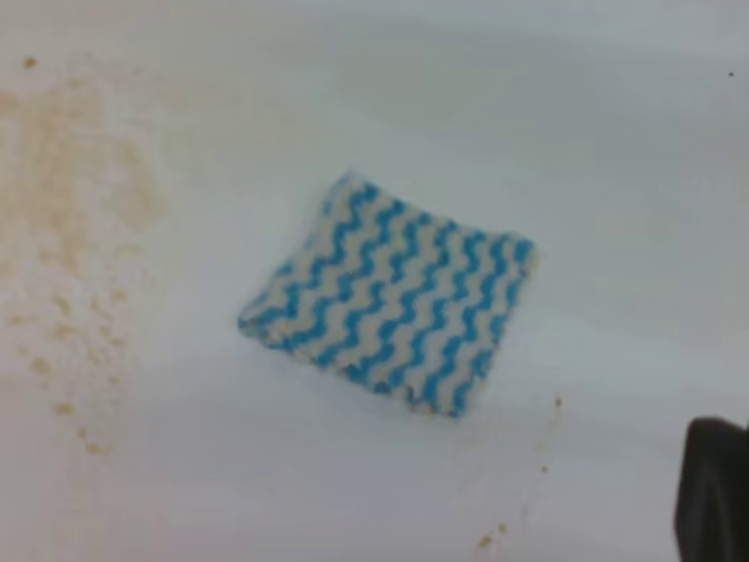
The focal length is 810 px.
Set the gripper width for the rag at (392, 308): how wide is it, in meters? 0.098 meters
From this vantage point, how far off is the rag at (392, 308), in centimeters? 33.5 centimeters
